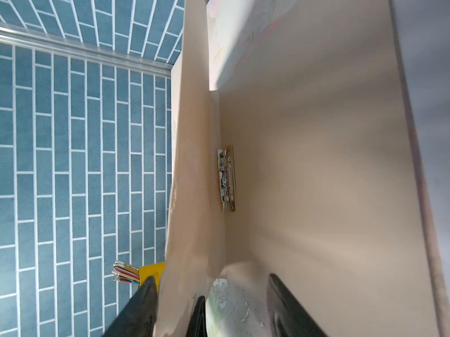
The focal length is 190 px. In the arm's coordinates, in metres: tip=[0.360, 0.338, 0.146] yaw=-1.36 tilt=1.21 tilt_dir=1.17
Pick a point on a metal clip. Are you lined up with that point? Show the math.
Metal clip: at (226, 179)
Going straight down, the gripper lands at: (354, 251)
Error right in the image ≈ -0.181 m
Error up in the image ≈ 0.067 m
Image right, in the arm's axes = (cos(yaw), sin(yaw)) = (cos(-1.36), sin(-1.36)) = (0.209, -0.978)
Image up, in the arm's axes = (-sin(yaw), cos(yaw)) = (0.978, 0.209)
Move = error right × image right + error up × image up = -0.181 × (0.209, -0.978) + 0.067 × (0.978, 0.209) = (0.028, 0.191) m
Target = tip + move = (0.360, 0.338) + (0.028, 0.191) = (0.388, 0.529) m
Length of the move = √(0.028² + 0.191²) = 0.193 m
Lined up (within 0.02 m)? 0.193 ≥ 0.02, so no
